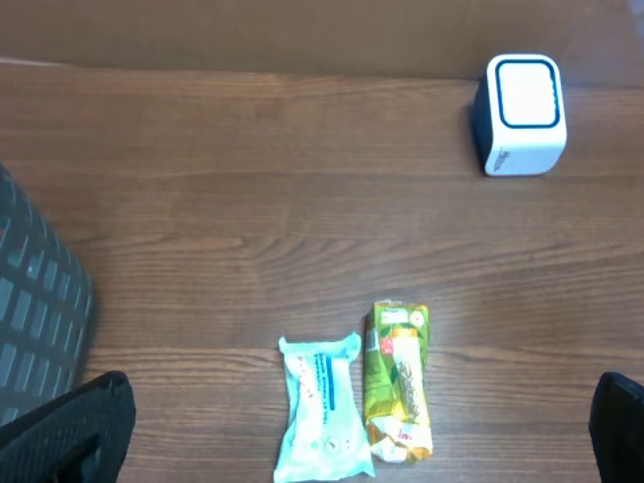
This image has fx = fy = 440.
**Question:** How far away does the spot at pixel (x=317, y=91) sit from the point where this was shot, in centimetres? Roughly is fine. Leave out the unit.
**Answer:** 58

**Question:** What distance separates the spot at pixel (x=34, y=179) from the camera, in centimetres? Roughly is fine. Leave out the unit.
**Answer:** 52

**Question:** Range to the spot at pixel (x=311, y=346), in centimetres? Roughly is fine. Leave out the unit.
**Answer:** 42

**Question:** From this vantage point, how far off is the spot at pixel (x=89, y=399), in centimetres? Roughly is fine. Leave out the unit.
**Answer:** 8

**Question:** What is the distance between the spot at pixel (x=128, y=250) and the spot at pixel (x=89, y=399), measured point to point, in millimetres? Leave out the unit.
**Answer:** 427

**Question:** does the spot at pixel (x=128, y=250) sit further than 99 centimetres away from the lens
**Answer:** No

